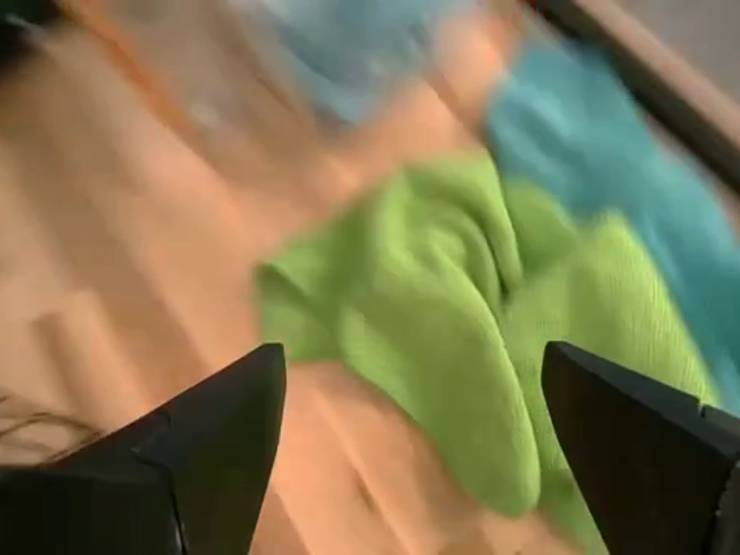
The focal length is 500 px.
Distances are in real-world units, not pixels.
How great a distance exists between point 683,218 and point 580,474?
0.750 feet

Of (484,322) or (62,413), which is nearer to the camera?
(484,322)

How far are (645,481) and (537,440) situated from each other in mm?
185

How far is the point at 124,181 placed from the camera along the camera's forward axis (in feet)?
1.149

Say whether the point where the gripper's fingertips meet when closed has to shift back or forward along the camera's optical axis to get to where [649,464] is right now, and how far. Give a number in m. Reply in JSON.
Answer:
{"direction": "back", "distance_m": 0.038}

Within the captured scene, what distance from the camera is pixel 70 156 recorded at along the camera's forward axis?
36.2cm

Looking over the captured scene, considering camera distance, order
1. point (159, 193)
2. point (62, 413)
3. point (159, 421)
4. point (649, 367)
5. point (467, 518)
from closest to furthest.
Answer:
1. point (159, 421)
2. point (649, 367)
3. point (467, 518)
4. point (62, 413)
5. point (159, 193)

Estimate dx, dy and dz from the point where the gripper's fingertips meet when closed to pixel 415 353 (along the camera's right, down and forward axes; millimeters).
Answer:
(13, 21, 152)

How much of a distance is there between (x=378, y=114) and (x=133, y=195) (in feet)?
0.584

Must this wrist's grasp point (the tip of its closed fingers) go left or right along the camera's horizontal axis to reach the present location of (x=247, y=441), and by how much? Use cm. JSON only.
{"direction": "left", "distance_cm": 3.1}

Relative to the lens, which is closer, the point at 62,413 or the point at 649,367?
the point at 649,367

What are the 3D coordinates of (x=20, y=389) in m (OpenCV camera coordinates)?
(-0.217, 0.070, 0.310)

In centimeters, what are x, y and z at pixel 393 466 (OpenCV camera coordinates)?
(1.3, 10.3, 27.3)

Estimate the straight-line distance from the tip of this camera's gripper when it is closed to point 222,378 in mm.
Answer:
44

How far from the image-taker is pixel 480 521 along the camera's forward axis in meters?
0.259

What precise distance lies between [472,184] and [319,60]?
0.354ft

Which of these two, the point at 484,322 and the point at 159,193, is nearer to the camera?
the point at 484,322

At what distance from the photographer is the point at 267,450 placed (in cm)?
9.3

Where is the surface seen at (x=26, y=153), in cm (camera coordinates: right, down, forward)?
(-25.3, -9.2, 36.7)

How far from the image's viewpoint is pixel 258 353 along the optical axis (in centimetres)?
9.7

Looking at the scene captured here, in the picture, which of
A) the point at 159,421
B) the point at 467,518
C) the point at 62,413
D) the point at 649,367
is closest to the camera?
the point at 159,421

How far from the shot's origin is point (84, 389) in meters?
0.306

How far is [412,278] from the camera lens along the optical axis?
25.5cm

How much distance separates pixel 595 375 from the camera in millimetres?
86

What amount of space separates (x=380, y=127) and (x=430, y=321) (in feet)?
0.514

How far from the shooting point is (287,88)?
0.991ft

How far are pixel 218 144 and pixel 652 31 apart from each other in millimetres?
307
